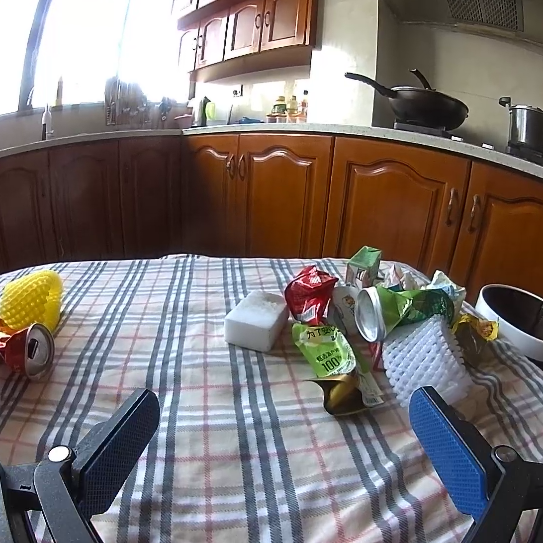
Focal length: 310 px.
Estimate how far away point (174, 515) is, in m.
0.143
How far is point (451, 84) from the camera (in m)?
0.959
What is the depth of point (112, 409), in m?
0.212
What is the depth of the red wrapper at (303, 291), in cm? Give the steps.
Physical size ≈ 4.9 cm
Opposite edges: (287, 285), (329, 302)
Size in the image = √((329 - 287)² + (302 - 285)²) = 45 px
Depth = focal length × physical size / size in the image = 310 × 4.9 / 45 = 33.8 cm
